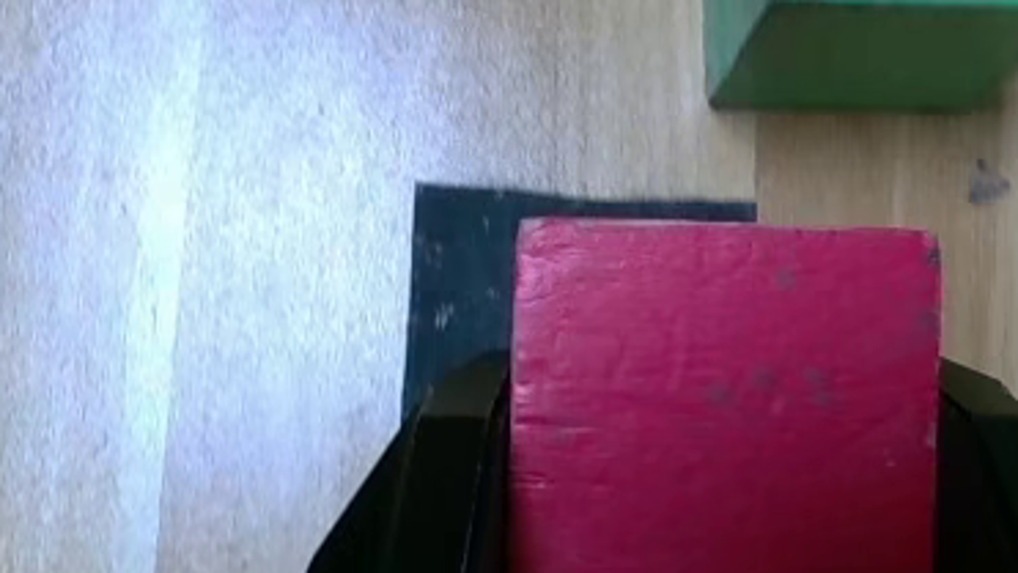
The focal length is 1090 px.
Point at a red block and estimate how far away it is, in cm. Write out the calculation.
Location: (723, 434)
Opposite edges: (514, 429), (933, 442)
Span in pixels = sqrt((933 - 514)**2 + (442 - 429)**2) = 419 px
Physical span ~ 4.0 cm
Distance from the camera = focal length * physical span / span in pixels = 1090 * 4.0 / 419 = 10.4 cm
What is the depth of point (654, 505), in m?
0.105
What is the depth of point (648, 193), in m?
0.157
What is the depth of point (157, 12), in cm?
15.4
